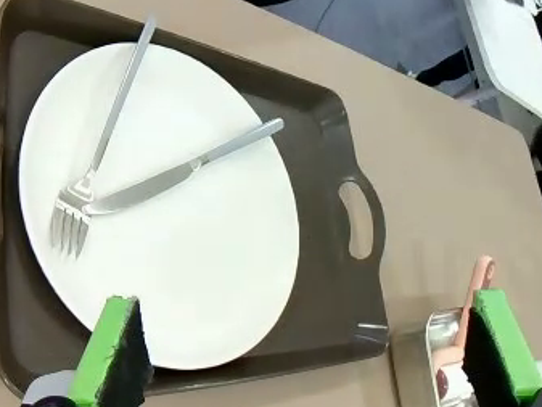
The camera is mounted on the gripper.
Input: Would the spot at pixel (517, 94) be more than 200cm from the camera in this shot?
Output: No
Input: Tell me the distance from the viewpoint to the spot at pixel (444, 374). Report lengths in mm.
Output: Approx. 597mm
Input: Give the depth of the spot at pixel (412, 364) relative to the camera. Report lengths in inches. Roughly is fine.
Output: Approx. 23in
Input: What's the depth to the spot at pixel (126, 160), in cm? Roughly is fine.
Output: Approx. 43cm
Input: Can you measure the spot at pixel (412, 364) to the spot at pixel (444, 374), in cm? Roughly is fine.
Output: Approx. 5cm
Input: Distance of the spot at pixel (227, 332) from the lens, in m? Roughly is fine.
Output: Approx. 0.44m
